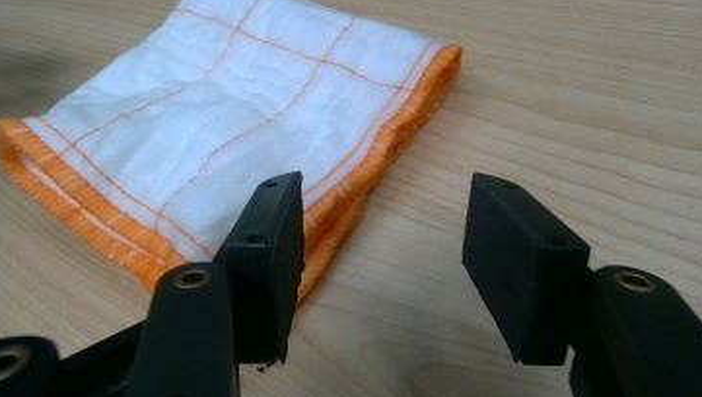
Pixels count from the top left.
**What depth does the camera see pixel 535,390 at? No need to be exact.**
It's 0.11 m away.

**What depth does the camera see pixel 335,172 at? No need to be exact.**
It's 0.14 m away.

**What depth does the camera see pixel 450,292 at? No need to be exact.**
It's 0.13 m away.

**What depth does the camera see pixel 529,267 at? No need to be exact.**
It's 0.07 m away.

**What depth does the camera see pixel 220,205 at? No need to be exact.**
It's 0.12 m away.

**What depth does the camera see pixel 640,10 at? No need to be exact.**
It's 0.20 m away.

